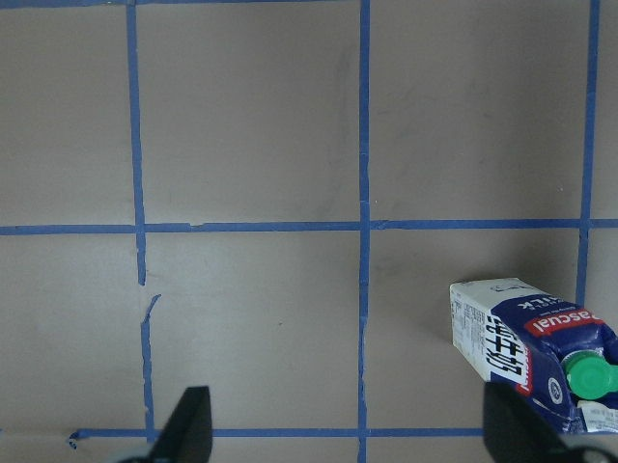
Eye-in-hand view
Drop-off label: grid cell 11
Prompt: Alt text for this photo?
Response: A carton with a green cap lies on its side on a table marked with a grid of blue tape.

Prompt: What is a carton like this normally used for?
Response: Holding a drink

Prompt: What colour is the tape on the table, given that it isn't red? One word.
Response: Blue

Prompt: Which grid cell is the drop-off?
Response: Grid cell 11

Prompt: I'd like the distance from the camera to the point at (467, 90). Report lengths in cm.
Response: 46.9

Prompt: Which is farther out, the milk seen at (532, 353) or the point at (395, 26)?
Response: point at (395, 26)

